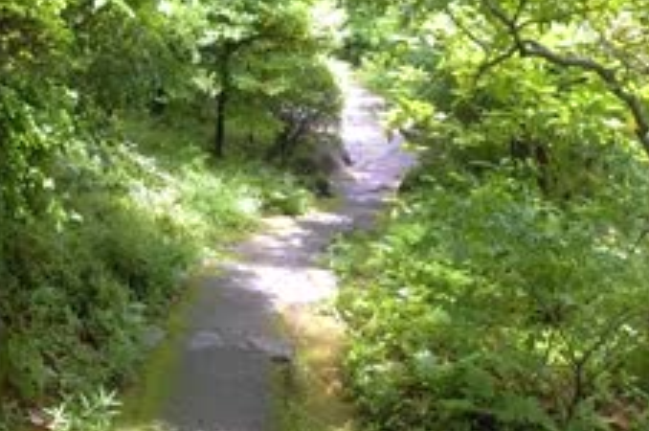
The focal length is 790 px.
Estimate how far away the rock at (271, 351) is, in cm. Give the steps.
Edges: (248, 342), (293, 354)
Physical size ≈ 36.0 cm
Size in pixels = √((293 - 248)² + (354 - 342)²) = 47 px
Depth = focal length × physical size / size in pixels = 790 × 36.0 / 47 = 605.1 cm
